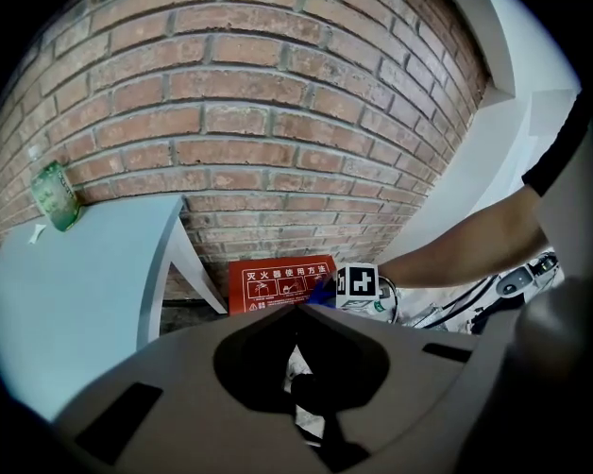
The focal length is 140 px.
deeper object, the spot at column 326, row 202 vs the spot at column 339, row 176:
spot at column 326, row 202
deeper object, the spot at column 295, row 241 vs the box at column 278, row 283:
spot at column 295, row 241
deeper object, the spot at column 304, row 175 vs the blue cloth at column 323, row 293:
blue cloth at column 323, row 293
deeper object, the spot at column 239, row 225 vs the spot at column 179, row 224:
spot at column 239, row 225
